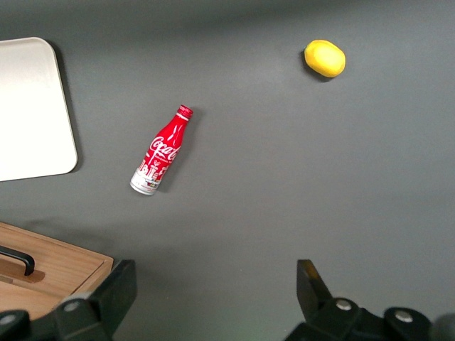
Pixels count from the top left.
Quick check: the red bottle wider than 6.9cm? Yes or no?

No.

how far away is the handle from the camera in this shot
Measure in cm. Reply in plain English.

Around 45.5cm.

I need the actual distance from the red bottle near (165,145) to the handle near (27,259), not the on-screen one. Measure in cm. Reply in plain English.

Just about 30.0cm.

What size is the red bottle along its longest edge (cm)? Reply in plain English.

Around 19.1cm, longest side.

Camera distance of the red bottle (cm)? Reply in plain English.

51.4cm or so.

